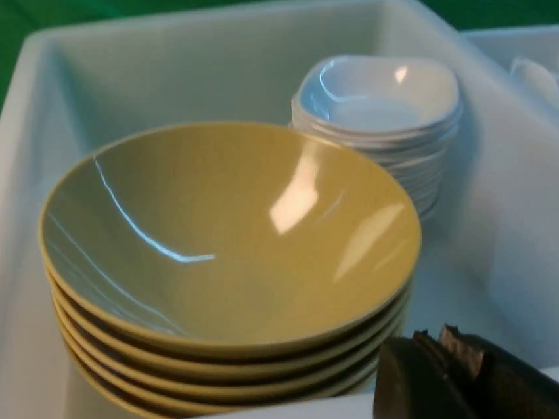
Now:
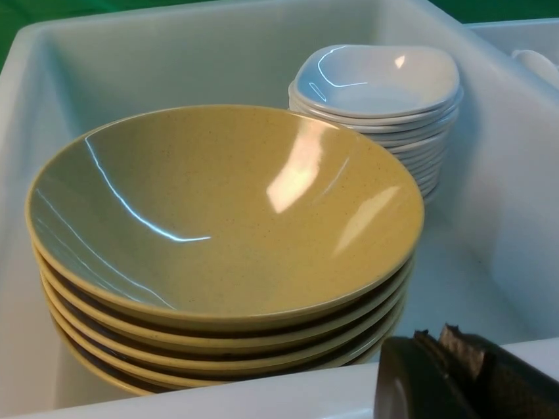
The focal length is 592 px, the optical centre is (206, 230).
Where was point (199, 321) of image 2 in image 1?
[205, 349]
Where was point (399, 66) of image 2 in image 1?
[399, 79]
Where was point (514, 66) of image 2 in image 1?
[512, 83]
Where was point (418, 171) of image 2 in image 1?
[417, 187]
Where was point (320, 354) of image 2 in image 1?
[321, 381]
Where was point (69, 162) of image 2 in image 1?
[78, 182]
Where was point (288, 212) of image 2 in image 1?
[290, 232]
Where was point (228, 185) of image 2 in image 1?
[232, 202]
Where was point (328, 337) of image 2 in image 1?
[329, 362]
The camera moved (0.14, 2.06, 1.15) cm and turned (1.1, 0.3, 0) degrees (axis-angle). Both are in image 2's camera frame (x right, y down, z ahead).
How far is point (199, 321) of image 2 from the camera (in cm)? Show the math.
Match in image 1: (205, 349)
Lens distortion: small
With the camera's turn undone = (205, 349) rotated by (-1.1, -0.3, 0) degrees = (202, 361)
Shift in y = 361 - 321 = 40 px
Pixels from centre = 361 - 230 = 131 px
Depth = (focal length × move down - pixels from centre × move ahead) / shift = (592 × 2.06 - 131 × 1.15) / 40 = (1219.52 - 150.65) / 40 = 1068.87 / 40 = 26.7 cm
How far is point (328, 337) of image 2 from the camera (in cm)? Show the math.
Match in image 1: (329, 362)
Lens distortion: small
With the camera's turn undone = (329, 362) rotated by (-1.1, -0.3, 0) degrees = (326, 374)
Shift in y = 374 - 337 = 37 px
Pixels from centre = 374 - 230 = 144 px
Depth = (focal length × move down - pixels from centre × move ahead) / shift = (592 × 2.06 - 144 × 1.15) / 37 = (1219.52 - 165.6) / 37 = 1053.92 / 37 = 28.5 cm
